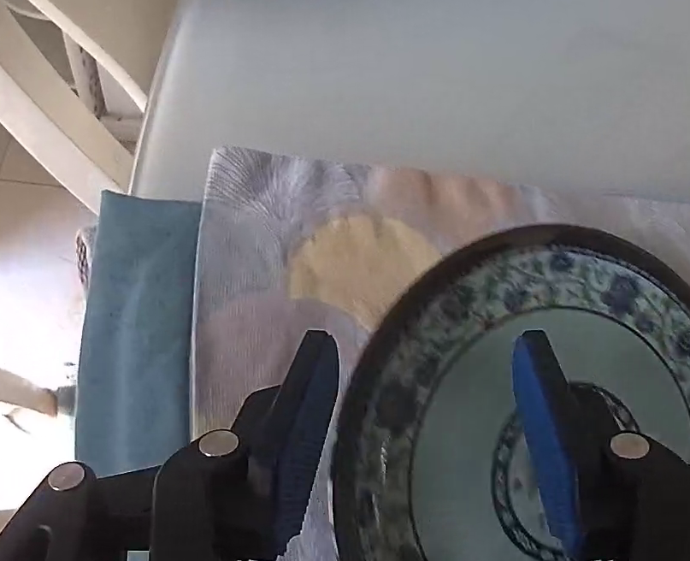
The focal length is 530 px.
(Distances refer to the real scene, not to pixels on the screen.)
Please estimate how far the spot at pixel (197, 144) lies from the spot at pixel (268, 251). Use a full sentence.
As the crow flies, the spot at pixel (197, 144) to the spot at pixel (268, 251) is 5.2 cm.
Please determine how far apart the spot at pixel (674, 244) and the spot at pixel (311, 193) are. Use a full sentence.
From the spot at pixel (674, 244) to the spot at pixel (311, 193) it is 16.5 cm.
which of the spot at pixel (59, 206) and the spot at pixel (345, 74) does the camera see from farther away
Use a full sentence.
Seen from the camera, of the spot at pixel (59, 206) and the spot at pixel (345, 74) the further one is the spot at pixel (59, 206).
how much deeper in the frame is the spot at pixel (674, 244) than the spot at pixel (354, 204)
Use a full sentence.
The depth of the spot at pixel (674, 244) exceeds that of the spot at pixel (354, 204) by 3.1 cm.
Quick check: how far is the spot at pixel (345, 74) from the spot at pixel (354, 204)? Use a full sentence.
In the real scene, the spot at pixel (345, 74) and the spot at pixel (354, 204) are separated by 6.7 cm, point to point.
